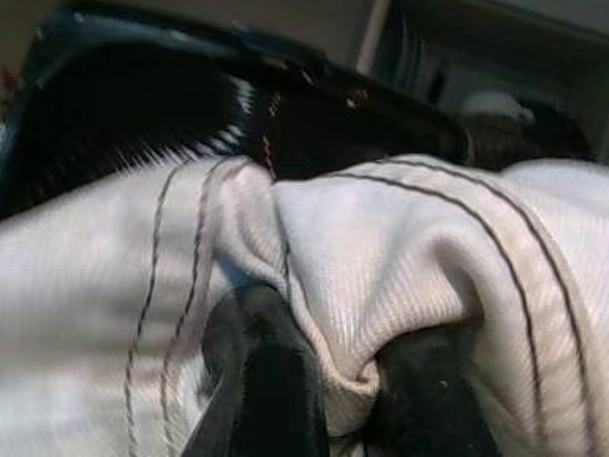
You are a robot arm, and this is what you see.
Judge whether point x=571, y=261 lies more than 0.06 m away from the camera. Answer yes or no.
yes
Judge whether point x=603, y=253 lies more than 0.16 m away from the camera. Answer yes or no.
no
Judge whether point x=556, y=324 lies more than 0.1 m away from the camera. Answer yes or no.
no
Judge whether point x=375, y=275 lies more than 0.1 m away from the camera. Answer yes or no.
no
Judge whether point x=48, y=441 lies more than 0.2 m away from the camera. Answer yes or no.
no
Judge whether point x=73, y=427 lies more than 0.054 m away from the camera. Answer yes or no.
yes
